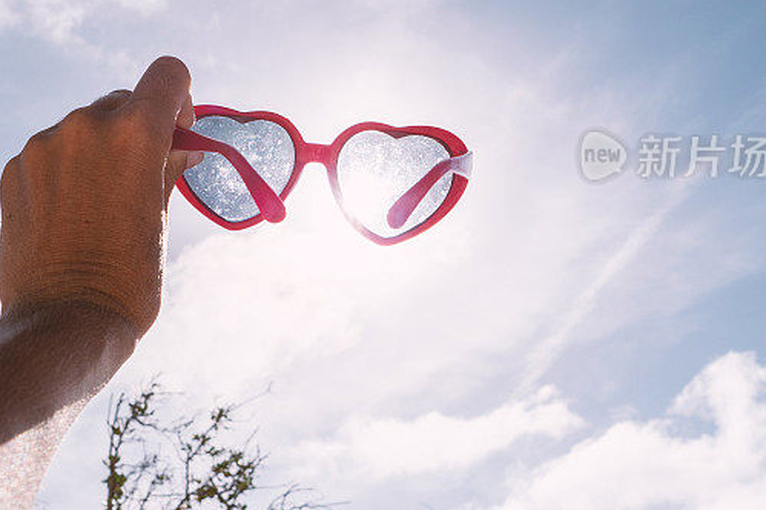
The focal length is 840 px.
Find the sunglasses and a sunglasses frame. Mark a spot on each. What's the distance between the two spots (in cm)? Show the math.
Sunglasses: pixel (353, 163), depth: about 45.2 cm
Sunglasses frame: pixel (332, 160), depth: about 45.1 cm
Offset across the image: about 1.2 cm
Depth offset = 45.2 - 45.1 = 0.1 cm
Distance = sqrt(offset across the image^2 + depth offset^2) = sqrt(1.2^2 + 0.1^2) = 1.2 cm
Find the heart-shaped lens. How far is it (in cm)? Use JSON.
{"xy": [389, 177], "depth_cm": 44.8}
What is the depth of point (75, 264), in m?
0.201
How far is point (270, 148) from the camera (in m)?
0.441
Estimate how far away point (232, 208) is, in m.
0.428
